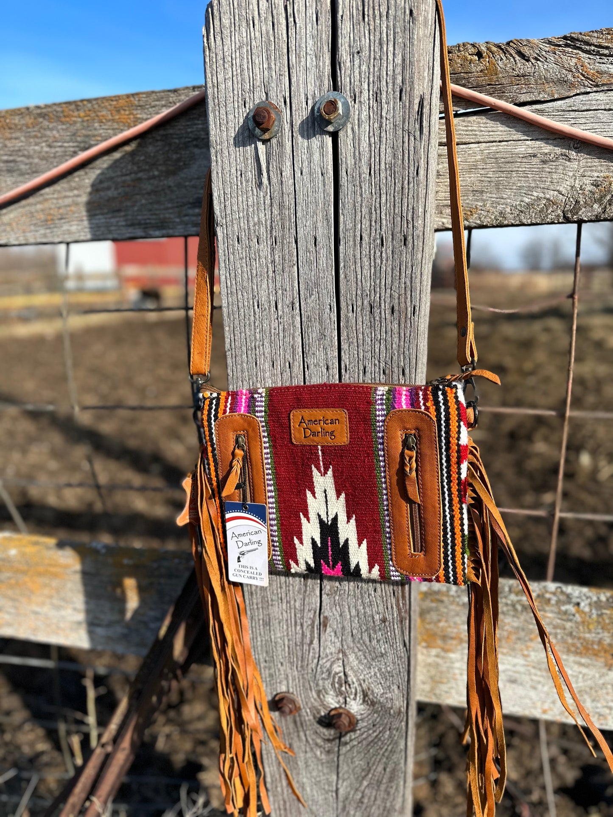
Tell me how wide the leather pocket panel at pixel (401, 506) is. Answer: approximately 5.0 cm
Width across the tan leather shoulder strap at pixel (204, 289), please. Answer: approximately 1.8 cm
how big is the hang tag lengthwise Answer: approximately 8.5 cm
